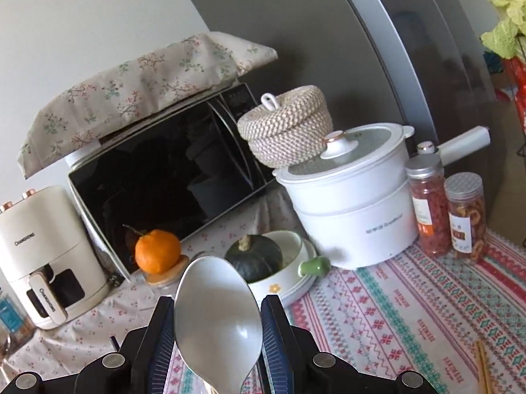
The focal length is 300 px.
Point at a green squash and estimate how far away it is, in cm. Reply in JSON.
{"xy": [258, 258], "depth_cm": 46.6}
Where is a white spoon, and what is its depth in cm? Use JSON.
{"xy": [218, 326], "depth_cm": 12.2}
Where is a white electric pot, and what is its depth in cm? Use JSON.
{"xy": [351, 210], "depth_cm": 39.6}
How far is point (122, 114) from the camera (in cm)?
53.1
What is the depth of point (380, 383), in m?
0.070
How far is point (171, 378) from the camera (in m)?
0.430
